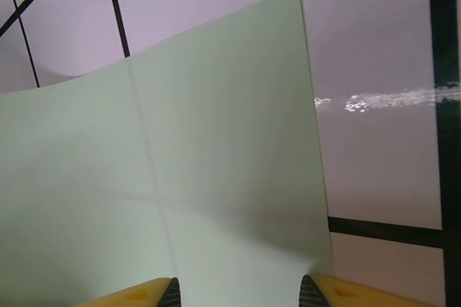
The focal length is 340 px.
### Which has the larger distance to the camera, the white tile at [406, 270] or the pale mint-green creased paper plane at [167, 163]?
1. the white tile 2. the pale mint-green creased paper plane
2

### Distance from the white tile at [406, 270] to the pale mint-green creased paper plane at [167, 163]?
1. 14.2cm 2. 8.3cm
2

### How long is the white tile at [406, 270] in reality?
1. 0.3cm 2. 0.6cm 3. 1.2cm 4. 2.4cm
4

